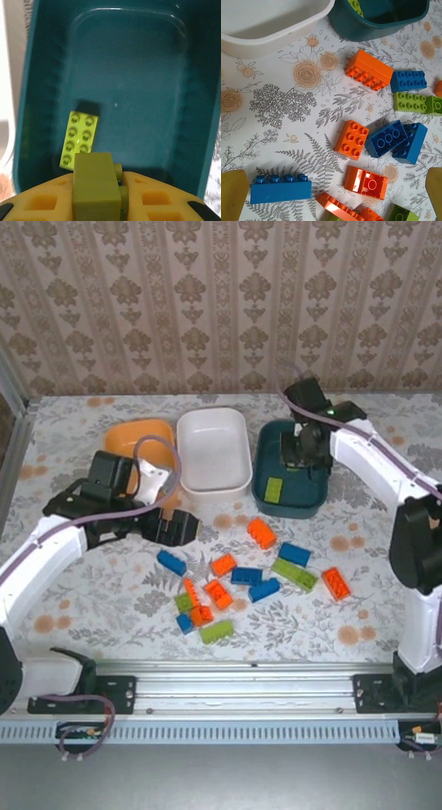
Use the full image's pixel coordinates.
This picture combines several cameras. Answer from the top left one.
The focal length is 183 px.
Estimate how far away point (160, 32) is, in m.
0.20
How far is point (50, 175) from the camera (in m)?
0.21
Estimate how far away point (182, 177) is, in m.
0.17
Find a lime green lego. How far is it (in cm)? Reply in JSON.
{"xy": [95, 180], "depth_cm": 7.6}
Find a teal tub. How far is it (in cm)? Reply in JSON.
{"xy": [208, 93], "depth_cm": 15.1}
